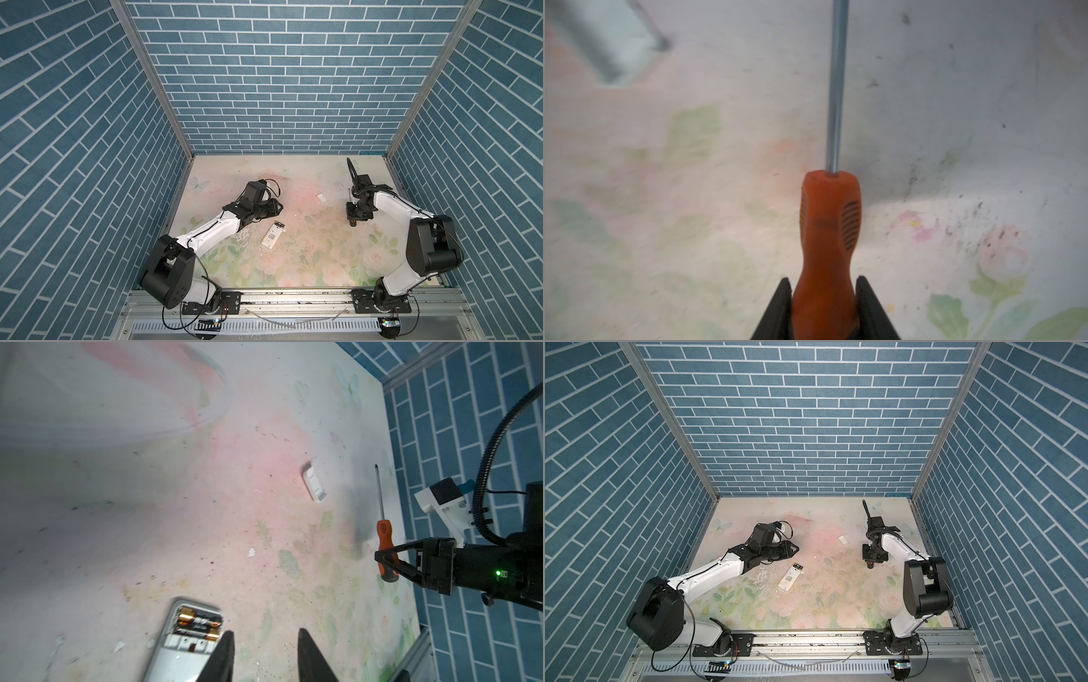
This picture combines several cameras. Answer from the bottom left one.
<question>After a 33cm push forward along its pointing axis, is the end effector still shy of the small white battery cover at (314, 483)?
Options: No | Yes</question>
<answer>No</answer>
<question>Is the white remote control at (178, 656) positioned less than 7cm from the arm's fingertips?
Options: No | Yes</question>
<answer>No</answer>
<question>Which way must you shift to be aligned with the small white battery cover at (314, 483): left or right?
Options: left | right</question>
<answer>right</answer>
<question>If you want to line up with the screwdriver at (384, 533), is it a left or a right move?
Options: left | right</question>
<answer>right</answer>
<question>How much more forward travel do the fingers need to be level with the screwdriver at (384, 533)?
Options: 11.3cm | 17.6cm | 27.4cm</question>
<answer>27.4cm</answer>
